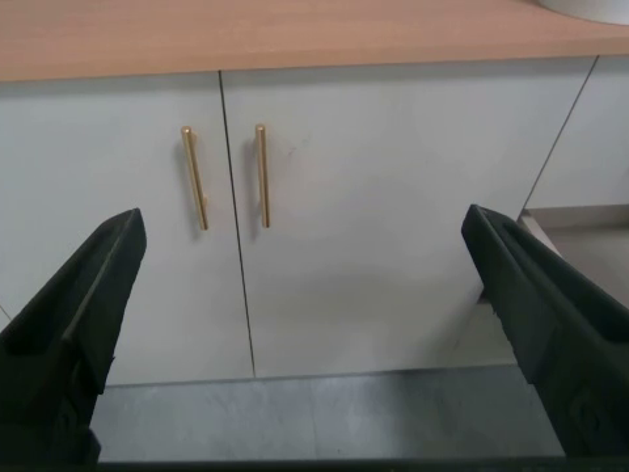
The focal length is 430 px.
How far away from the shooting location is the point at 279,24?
45.4 cm

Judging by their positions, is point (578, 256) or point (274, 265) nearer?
point (274, 265)

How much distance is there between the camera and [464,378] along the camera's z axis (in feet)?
3.408

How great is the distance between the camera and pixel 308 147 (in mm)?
489

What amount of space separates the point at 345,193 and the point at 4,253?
18.40 inches

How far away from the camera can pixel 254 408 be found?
95.7cm

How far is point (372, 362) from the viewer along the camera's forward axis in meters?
0.884

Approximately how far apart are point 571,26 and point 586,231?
511 mm

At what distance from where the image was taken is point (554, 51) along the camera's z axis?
439 mm

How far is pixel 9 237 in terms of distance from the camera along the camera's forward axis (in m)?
0.522

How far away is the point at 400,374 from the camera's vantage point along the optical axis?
1.038 meters

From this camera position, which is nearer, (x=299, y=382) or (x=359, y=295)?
(x=359, y=295)

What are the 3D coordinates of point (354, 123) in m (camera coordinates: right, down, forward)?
(0.042, -0.123, 0.475)

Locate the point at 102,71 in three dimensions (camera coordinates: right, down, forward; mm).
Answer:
(-203, -158, 390)

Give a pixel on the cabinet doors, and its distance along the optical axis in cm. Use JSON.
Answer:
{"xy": [381, 223], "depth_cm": 59.5}

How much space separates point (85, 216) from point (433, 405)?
84.1 centimetres

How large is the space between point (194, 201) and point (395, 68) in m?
0.275

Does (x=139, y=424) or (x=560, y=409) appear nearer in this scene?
(x=560, y=409)
